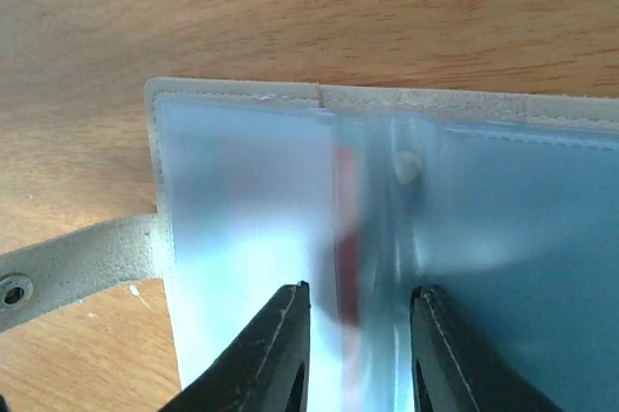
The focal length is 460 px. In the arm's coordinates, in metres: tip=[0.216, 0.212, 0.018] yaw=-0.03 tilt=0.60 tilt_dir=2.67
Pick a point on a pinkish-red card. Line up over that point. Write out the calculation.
Pinkish-red card: pixel (348, 256)
Going straight down, the gripper lands at: (374, 298)
Offset right in the image ~ -0.007 m
Offset up in the image ~ 0.008 m
Image right, in the arm's axes = (cos(yaw), sin(yaw)) = (cos(-0.03), sin(-0.03)) = (1.000, -0.030)
Image up, in the arm's axes = (-sin(yaw), cos(yaw)) = (0.030, 1.000)
Move = offset right * image right + offset up * image up = -0.007 * (1.000, -0.030) + 0.008 * (0.030, 1.000) = (-0.007, 0.008) m
New position = tip + move = (0.216, 0.212) + (-0.007, 0.008) = (0.209, 0.220) m
Length of the move = sqrt((-0.007)**2 + 0.008**2) = 0.011 m
Lined up to begin with (within 0.02 m)? 0.011 < 0.02, so yes
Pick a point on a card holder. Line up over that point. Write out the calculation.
Card holder: pixel (246, 173)
Going straight down, the gripper lands at: (374, 298)
Offset right in the image ~ -0.038 m
Offset up in the image ~ 0.022 m
Image right, in the arm's axes = (cos(yaw), sin(yaw)) = (cos(-0.03), sin(-0.03)) = (1.000, -0.030)
Image up, in the arm's axes = (-sin(yaw), cos(yaw)) = (0.030, 1.000)
Move = offset right * image right + offset up * image up = -0.038 * (1.000, -0.030) + 0.022 * (0.030, 1.000) = (-0.037, 0.023) m
New position = tip + move = (0.216, 0.212) + (-0.037, 0.023) = (0.179, 0.235) m
Length of the move = sqrt((-0.037)**2 + 0.023**2) = 0.044 m
Lined up to begin with (within 0.02 m)? 0.044 >= 0.02, so no
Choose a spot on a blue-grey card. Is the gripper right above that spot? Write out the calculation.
Blue-grey card: pixel (596, 256)
Going straight down, the gripper lands at: (374, 298)
Offset right in the image ~ 0.041 m
Offset up in the image ~ 0.018 m
Image right, in the arm's axes = (cos(yaw), sin(yaw)) = (cos(-0.03), sin(-0.03)) = (1.000, -0.030)
Image up, in the arm's axes = (-sin(yaw), cos(yaw)) = (0.030, 1.000)
Move = offset right * image right + offset up * image up = 0.041 * (1.000, -0.030) + 0.018 * (0.030, 1.000) = (0.042, 0.017) m
New position = tip + move = (0.216, 0.212) + (0.042, 0.017) = (0.258, 0.229) m
Length of the move = sqrt(0.042**2 + 0.017**2) = 0.045 m
Lined up (within 0.02 m)? 0.045 >= 0.02, so no
